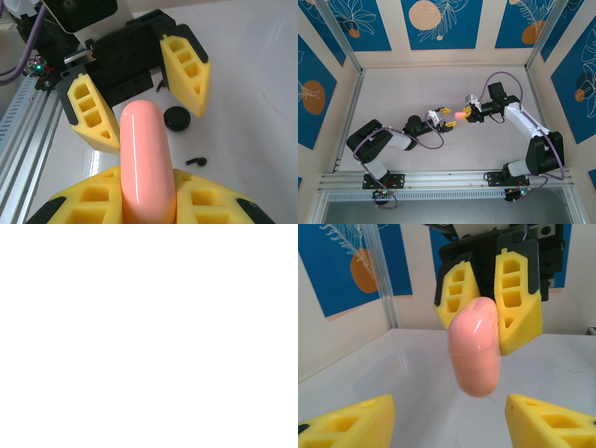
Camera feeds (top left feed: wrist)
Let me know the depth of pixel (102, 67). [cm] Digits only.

16

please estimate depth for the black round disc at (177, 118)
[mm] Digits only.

318

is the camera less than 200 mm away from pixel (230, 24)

No.

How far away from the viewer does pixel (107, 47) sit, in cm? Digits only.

15

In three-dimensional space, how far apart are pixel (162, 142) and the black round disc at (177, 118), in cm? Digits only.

25

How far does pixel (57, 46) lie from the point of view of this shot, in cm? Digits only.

43

